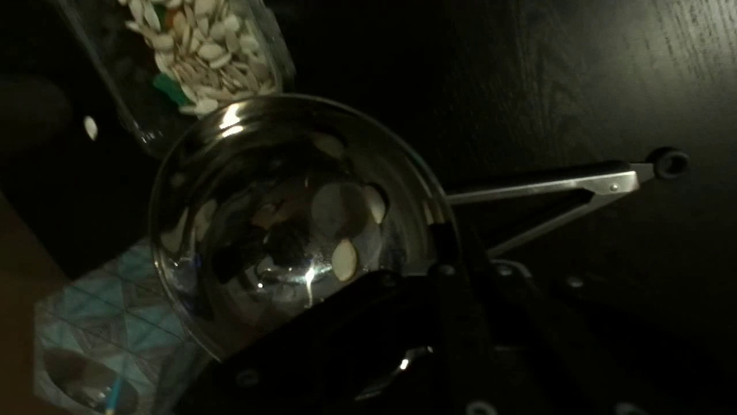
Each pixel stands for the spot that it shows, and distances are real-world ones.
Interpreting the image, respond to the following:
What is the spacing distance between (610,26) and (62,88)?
466mm

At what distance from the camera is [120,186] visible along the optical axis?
0.43 m

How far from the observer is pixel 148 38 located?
323 mm

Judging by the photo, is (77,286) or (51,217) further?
(51,217)

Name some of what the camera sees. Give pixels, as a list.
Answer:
- silver bowl [288, 225]

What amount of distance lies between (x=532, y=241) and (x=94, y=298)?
0.36 metres

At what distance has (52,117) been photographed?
1.316 ft

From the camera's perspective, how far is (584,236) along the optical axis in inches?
13.17

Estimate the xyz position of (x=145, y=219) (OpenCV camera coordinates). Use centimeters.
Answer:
(-23.7, 1.1, 44.5)

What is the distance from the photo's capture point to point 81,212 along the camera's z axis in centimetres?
46.0

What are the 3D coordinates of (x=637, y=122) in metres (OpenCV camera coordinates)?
(0.186, -0.060, 0.295)

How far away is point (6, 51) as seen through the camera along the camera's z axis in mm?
393

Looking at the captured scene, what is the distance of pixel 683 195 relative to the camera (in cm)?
30.6

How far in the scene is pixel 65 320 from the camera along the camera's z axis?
0.33m

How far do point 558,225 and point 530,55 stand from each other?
0.421ft

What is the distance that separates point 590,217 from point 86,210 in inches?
19.53

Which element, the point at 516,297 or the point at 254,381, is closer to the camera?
the point at 254,381

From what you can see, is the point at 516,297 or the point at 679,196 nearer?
the point at 516,297
